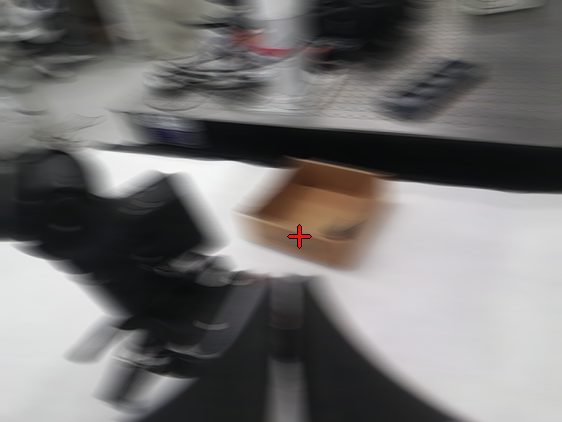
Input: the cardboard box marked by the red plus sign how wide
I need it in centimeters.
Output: 15.9 cm
